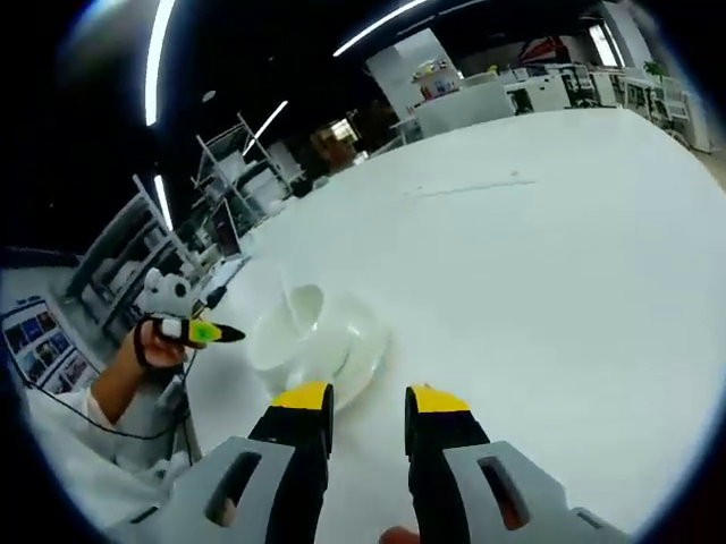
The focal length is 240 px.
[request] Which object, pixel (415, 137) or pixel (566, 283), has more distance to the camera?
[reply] Pixel (415, 137)
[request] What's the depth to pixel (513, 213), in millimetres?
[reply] 262 mm
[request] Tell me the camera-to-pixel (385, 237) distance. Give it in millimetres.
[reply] 390 mm
